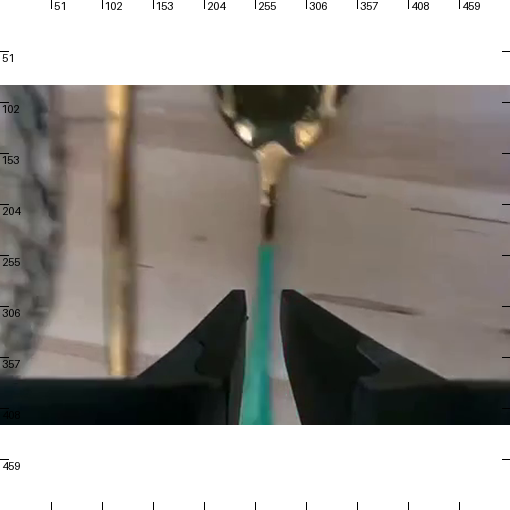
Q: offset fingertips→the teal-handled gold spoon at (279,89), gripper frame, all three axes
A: Right: 0.2 inches / up: 2.4 inches / forward: 0.8 inches
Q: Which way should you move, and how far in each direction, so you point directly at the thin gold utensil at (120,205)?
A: Left: 1.9 inches / up: 0.9 inches
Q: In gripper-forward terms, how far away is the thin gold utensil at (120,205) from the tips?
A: 1.2 inches
